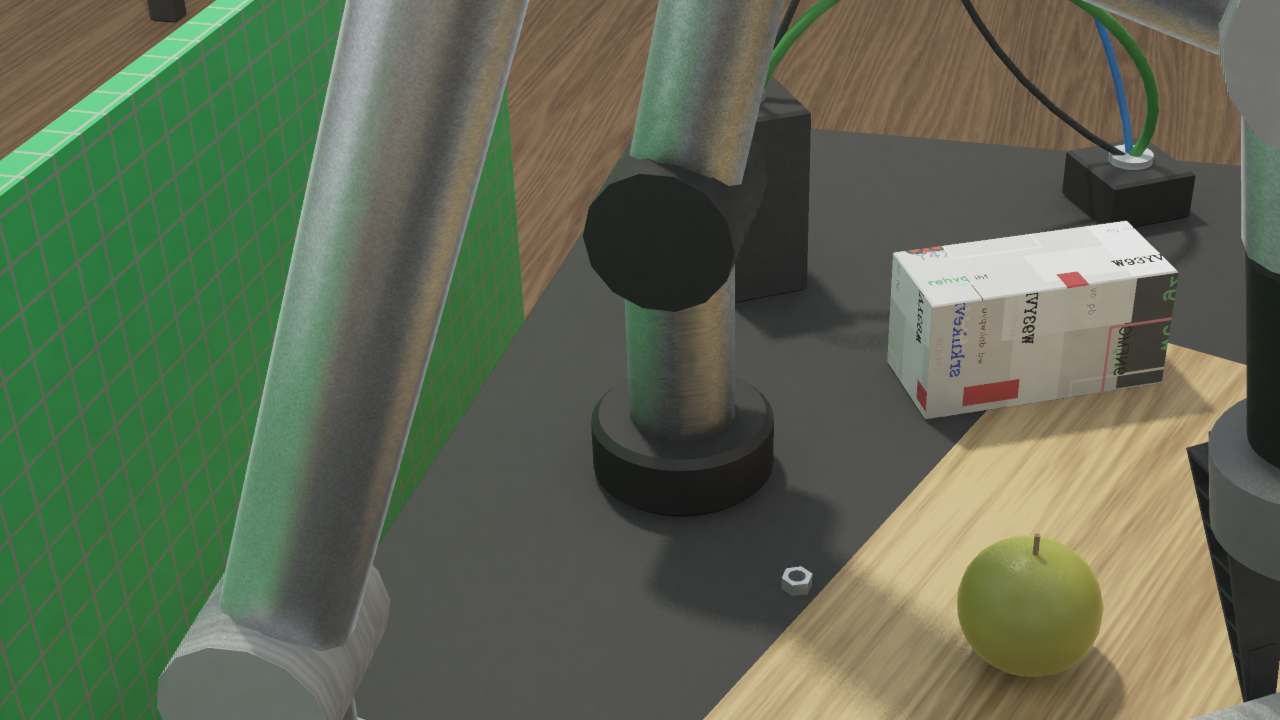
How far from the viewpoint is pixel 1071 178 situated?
1139mm

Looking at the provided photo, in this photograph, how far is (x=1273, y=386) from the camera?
0.488m

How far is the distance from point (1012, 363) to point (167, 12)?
277.8cm

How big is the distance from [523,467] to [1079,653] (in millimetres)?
309

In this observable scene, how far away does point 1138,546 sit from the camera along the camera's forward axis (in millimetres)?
836

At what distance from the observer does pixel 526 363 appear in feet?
3.267

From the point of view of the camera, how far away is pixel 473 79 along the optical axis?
0.481 meters

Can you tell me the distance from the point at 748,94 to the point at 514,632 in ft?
0.876

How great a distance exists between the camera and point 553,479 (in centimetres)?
89.9

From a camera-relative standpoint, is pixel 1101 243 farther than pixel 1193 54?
No

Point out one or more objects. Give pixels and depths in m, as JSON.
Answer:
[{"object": "nut", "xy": [796, 576], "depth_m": 0.821}]

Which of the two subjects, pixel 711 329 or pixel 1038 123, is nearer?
pixel 711 329

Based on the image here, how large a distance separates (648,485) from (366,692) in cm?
17.7

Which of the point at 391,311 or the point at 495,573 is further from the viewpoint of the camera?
the point at 495,573

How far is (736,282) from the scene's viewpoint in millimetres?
1037

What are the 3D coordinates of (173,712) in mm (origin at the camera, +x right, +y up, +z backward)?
(-166, -125, -616)

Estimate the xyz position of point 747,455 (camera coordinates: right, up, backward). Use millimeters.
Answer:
(53, -47, -859)

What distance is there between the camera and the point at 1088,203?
112.4cm
